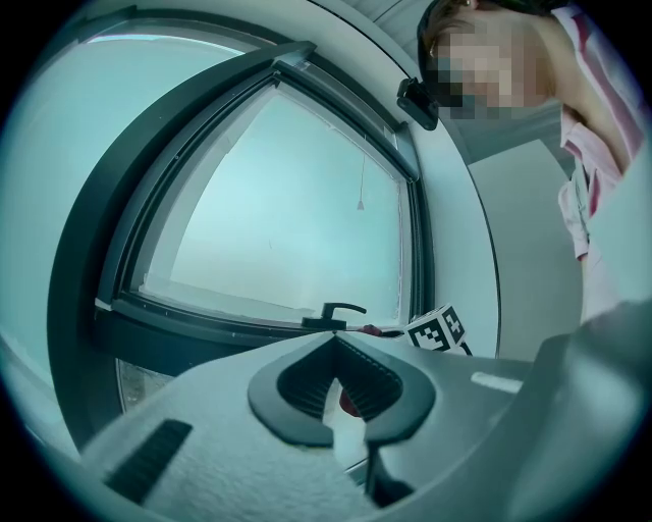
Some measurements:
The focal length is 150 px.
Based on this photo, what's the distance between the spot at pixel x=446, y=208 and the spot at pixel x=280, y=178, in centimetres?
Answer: Roughly 73.9 cm.
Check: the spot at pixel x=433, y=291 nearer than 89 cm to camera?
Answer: Yes.
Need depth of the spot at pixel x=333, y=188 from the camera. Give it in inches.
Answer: That's 18.5 in.
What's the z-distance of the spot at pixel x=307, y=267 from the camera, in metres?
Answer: The depth is 0.375 m.
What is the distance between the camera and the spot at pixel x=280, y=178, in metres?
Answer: Around 0.366 m.
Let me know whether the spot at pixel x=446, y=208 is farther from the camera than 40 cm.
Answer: Yes.
